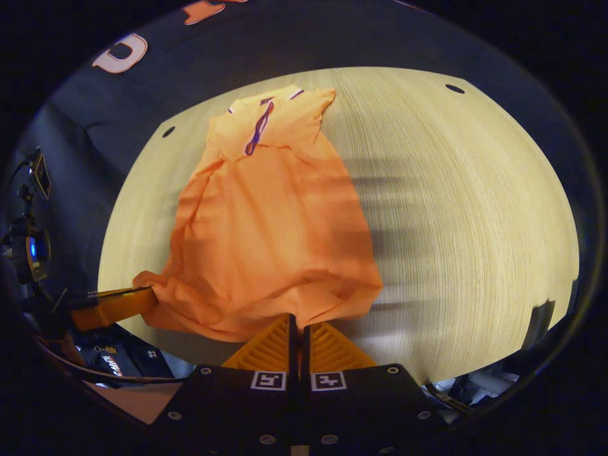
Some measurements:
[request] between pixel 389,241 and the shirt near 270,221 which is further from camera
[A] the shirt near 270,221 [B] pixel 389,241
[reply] [A]
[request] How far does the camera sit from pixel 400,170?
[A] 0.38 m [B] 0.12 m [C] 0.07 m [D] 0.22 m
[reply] [D]
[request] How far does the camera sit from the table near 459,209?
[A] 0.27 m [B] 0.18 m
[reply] [B]
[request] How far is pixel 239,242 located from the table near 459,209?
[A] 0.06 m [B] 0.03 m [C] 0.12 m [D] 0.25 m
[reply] [D]
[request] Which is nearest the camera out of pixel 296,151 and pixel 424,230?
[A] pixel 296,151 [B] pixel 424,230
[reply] [B]
